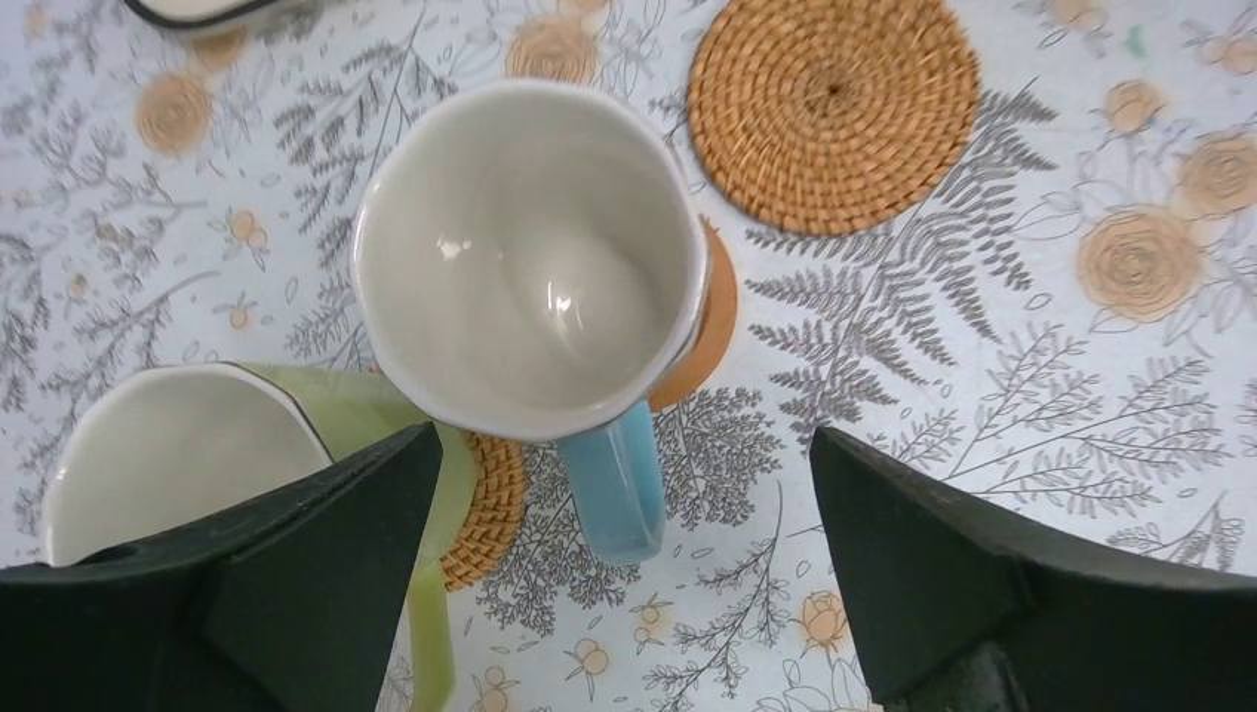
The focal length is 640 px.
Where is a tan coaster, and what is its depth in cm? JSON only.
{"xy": [727, 307], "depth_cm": 24.8}
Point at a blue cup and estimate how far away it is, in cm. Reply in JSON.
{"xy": [529, 244], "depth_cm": 22.7}
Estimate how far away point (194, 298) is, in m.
0.290
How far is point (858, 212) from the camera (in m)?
0.240
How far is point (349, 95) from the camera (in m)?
0.280
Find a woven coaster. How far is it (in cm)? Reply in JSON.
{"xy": [830, 80], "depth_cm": 24.2}
